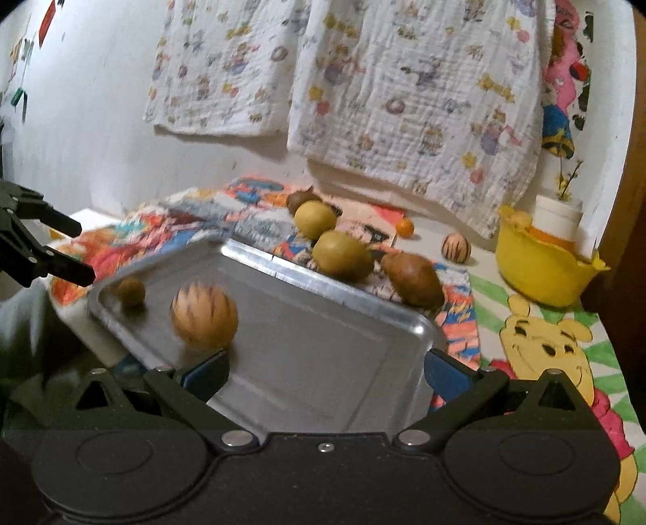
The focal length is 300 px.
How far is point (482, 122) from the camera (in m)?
0.419
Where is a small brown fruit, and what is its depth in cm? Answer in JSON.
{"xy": [131, 292], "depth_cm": 23.2}
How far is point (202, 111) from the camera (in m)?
0.626
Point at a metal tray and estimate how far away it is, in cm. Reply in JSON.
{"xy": [324, 356], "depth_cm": 24.1}
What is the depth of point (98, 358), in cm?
18.2
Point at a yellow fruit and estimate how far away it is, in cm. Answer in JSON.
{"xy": [315, 217], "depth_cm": 41.9}
